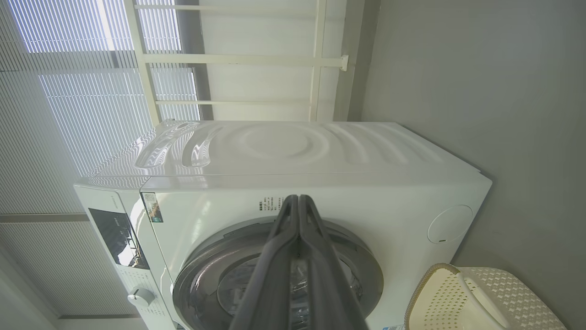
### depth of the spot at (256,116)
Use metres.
1.13

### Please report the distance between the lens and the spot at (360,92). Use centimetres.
101

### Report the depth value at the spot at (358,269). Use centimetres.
43

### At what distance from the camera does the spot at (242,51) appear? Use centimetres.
103

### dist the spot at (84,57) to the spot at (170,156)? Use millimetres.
1034

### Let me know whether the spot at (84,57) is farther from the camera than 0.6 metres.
Yes.

